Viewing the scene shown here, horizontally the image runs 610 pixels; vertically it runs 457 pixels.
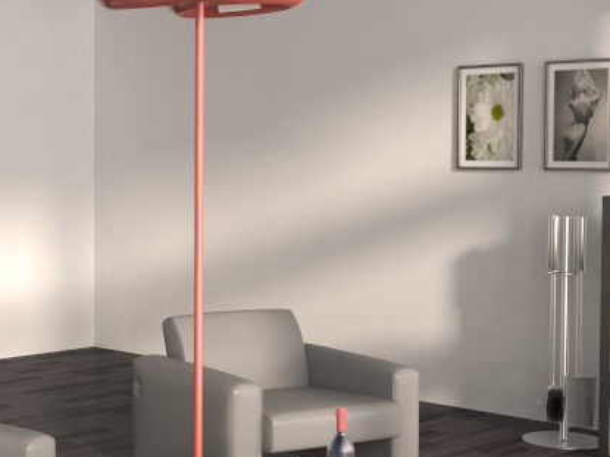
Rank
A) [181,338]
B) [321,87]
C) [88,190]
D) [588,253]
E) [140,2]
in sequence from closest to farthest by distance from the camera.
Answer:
[140,2], [181,338], [588,253], [321,87], [88,190]

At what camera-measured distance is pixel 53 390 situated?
25.5ft

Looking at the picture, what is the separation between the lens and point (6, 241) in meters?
8.89

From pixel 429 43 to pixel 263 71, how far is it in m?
1.26

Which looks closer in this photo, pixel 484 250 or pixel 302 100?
pixel 484 250

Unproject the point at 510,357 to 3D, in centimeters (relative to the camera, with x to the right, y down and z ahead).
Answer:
(111, 71, 734)

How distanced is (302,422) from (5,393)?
3.03m

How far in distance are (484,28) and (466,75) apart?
274mm

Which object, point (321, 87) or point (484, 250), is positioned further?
point (321, 87)

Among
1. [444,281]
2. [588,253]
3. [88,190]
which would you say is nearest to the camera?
[588,253]

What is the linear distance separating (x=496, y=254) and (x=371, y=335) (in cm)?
99

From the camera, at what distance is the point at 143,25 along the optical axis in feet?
29.8

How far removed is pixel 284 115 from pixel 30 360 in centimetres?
245

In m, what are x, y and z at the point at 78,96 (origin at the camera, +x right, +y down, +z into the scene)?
(-1.64, -0.96, 9.33)

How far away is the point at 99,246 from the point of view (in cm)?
947

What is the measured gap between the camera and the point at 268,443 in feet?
16.8

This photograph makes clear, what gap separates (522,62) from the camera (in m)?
7.22

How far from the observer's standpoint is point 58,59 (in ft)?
30.1

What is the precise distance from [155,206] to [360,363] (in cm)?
368

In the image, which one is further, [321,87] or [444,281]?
[321,87]

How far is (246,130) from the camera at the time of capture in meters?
8.51

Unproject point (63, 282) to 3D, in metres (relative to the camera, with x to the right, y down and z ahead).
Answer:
(-1.74, 0.40, 9.31)

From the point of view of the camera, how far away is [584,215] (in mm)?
7030
